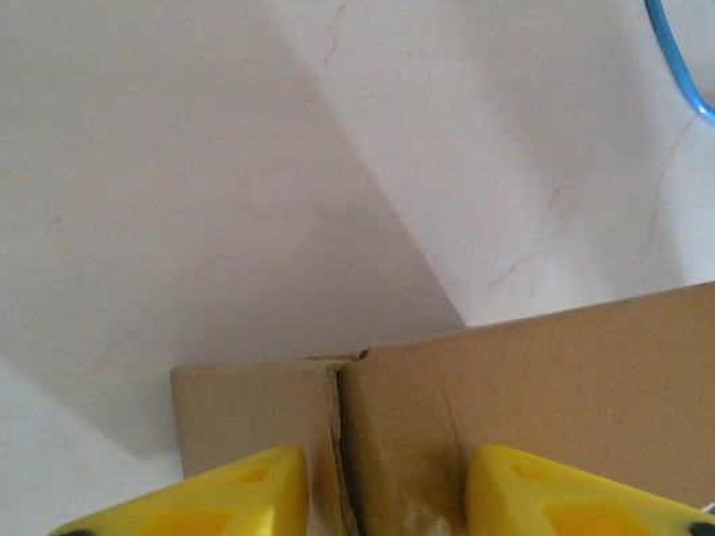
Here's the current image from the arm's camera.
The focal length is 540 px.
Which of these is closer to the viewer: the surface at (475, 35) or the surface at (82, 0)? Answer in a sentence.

Of the surface at (475, 35) and the surface at (82, 0), the camera is closer to the surface at (82, 0).

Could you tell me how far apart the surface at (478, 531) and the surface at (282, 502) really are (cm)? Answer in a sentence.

From the surface at (478, 531) to the surface at (282, 502) it is 3.3 cm.

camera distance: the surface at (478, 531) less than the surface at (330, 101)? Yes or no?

yes

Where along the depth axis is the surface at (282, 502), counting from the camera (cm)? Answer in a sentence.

The surface at (282, 502) sits 7.6 cm from the camera.

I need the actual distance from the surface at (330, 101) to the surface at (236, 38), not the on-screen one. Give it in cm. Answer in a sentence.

Between the surface at (330, 101) and the surface at (236, 38), the distance is 4.8 cm.

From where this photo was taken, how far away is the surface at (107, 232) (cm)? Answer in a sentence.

Seen from the camera, the surface at (107, 232) lies at a depth of 20.4 cm.

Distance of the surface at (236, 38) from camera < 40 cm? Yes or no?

yes

